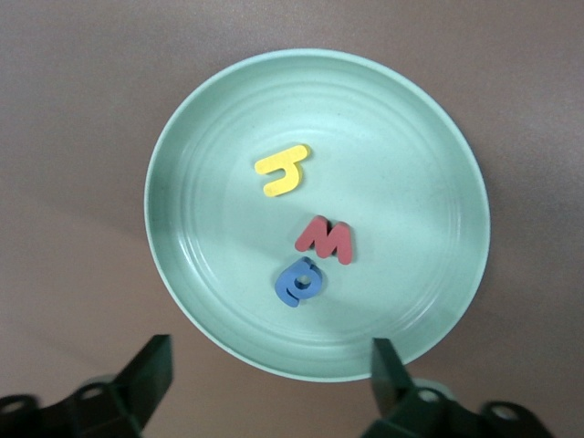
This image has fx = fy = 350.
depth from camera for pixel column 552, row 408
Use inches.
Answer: 9.0 in
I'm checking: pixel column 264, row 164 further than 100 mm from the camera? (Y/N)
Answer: Y
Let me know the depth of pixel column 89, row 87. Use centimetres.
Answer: 23.6 cm
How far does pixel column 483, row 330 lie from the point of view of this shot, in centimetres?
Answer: 22.4 cm
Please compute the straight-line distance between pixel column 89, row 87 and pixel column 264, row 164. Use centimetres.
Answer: 13.5 cm
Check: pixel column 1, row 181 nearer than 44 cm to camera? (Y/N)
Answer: Y
